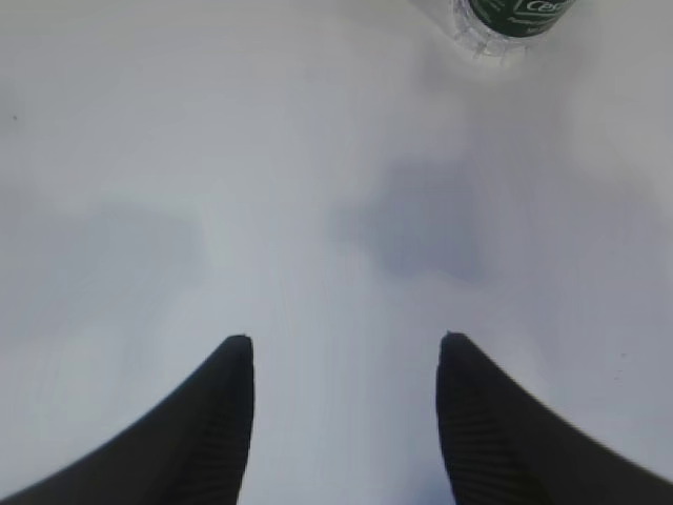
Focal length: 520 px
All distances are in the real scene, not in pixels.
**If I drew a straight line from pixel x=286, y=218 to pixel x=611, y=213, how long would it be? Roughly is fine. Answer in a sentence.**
As the crow flies, pixel x=286, y=218 to pixel x=611, y=213 is 189 mm.

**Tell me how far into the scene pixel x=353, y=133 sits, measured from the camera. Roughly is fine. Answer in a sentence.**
Seen from the camera, pixel x=353, y=133 lies at a depth of 298 mm.

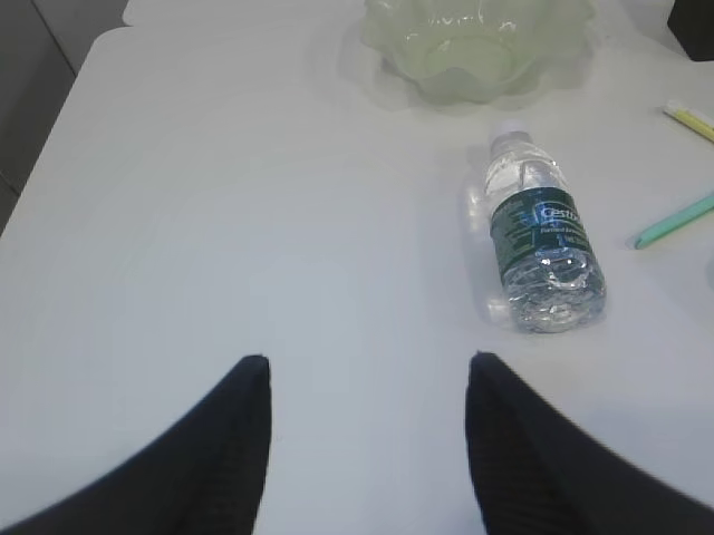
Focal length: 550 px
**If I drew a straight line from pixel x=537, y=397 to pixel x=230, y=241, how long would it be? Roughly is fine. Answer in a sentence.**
As the crow flies, pixel x=537, y=397 to pixel x=230, y=241 is 374 mm.

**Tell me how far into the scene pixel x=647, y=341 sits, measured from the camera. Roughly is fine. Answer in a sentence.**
Seen from the camera, pixel x=647, y=341 lies at a depth of 364 mm.

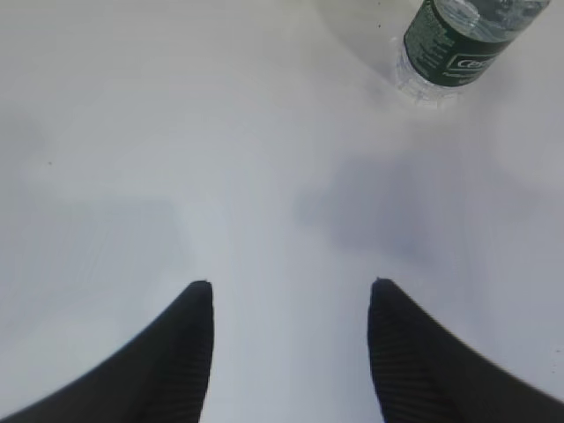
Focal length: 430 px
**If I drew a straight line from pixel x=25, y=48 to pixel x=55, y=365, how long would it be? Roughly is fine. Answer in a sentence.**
As the crow flies, pixel x=25, y=48 to pixel x=55, y=365 is 226 mm.

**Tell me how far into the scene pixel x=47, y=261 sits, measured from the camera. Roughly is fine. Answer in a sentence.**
Seen from the camera, pixel x=47, y=261 lies at a depth of 288 mm.

